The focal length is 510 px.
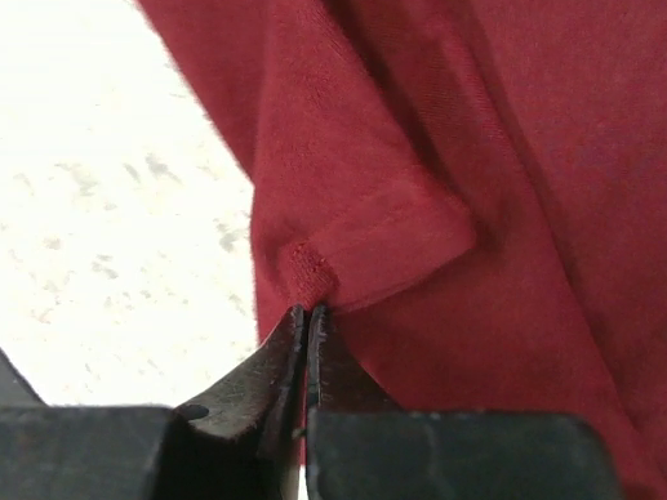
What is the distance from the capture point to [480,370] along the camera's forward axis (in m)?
0.159

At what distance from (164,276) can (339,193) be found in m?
0.096

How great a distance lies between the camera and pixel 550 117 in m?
0.129

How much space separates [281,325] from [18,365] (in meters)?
0.218

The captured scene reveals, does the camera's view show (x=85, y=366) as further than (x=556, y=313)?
Yes

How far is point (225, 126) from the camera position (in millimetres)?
158

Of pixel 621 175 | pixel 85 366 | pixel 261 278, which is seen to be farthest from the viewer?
pixel 85 366

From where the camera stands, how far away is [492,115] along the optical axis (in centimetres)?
13.2

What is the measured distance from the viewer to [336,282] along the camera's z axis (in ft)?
0.486

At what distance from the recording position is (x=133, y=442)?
0.032 meters

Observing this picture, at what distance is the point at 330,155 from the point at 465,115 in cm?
3.8

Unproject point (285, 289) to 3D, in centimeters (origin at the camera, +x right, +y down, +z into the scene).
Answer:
(-1.5, 1.2, 15.8)

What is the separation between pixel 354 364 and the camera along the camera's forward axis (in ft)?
0.327

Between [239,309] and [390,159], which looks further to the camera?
[239,309]

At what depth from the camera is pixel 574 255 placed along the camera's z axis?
5.50 inches

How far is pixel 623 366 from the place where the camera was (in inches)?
5.73

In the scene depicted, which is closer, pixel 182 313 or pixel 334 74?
pixel 334 74

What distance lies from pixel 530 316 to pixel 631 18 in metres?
0.079

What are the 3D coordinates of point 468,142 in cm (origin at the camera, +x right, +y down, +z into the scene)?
(3.6, -2.9, 13.6)

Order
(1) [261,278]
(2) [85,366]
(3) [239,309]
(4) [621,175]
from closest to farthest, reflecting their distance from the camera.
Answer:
1. (4) [621,175]
2. (1) [261,278]
3. (3) [239,309]
4. (2) [85,366]

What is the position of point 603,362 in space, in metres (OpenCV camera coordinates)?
(0.077, 0.032, 0.145)

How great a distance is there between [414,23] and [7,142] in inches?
6.91

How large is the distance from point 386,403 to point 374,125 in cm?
8.1
